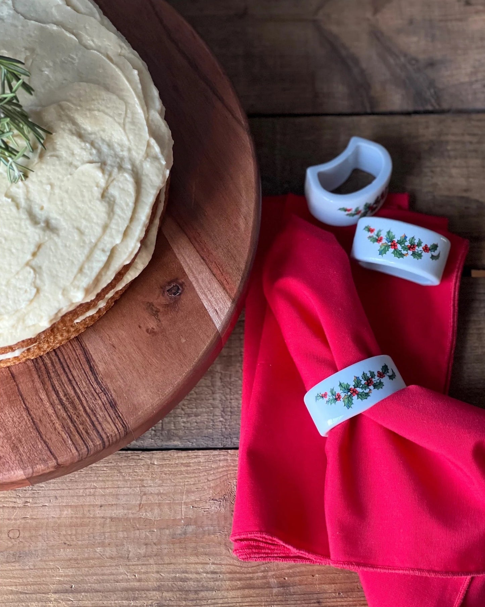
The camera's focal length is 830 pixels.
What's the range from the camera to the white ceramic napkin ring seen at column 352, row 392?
It's 0.418 m away.
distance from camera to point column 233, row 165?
0.419 m, roughly.
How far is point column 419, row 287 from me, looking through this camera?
Point column 419, row 287 sits about 0.471 m away.
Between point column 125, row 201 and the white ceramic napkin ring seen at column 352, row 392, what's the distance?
Approximately 0.148 m.
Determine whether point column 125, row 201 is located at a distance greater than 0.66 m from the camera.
No
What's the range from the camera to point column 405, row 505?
Approximately 0.412 m.
